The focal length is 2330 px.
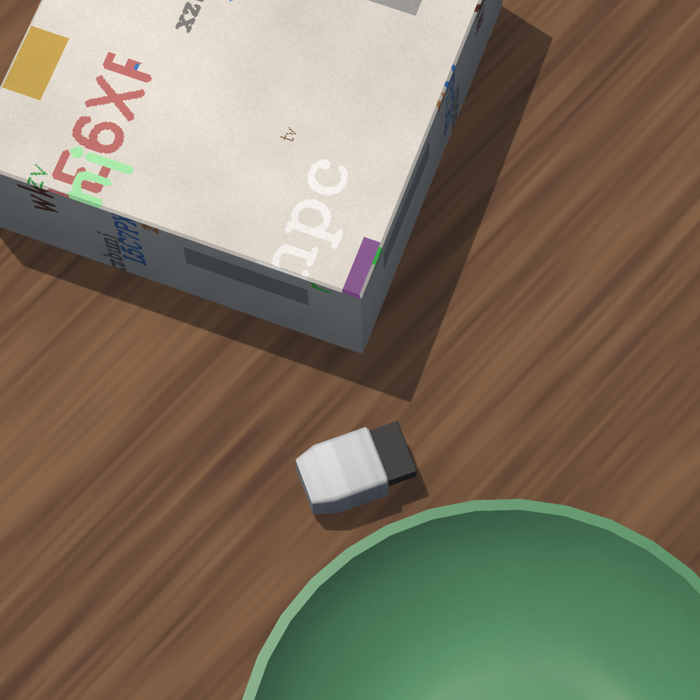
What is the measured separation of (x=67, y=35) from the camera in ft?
2.143

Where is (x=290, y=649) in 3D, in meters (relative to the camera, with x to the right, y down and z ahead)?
(-0.016, 0.079, 0.613)

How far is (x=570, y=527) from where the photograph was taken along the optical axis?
62.1cm

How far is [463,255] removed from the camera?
0.677 metres

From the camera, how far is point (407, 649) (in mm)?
630

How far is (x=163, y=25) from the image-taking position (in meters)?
0.654

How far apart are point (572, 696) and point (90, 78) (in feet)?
0.707

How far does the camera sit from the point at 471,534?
2.050ft

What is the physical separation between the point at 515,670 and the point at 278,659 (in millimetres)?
67

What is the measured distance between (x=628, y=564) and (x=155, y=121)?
0.581ft

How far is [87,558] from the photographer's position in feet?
2.123

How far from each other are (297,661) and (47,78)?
176 mm

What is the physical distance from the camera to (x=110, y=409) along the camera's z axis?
66.2 cm

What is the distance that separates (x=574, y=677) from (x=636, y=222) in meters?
0.137

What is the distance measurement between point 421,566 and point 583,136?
0.145 meters

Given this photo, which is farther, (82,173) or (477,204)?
(477,204)

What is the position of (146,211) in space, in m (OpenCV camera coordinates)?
(-0.055, -0.038, 0.634)

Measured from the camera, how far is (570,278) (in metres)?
0.674

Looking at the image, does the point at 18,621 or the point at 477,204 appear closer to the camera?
the point at 18,621

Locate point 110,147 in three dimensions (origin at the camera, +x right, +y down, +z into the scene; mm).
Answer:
(-66, -56, 641)
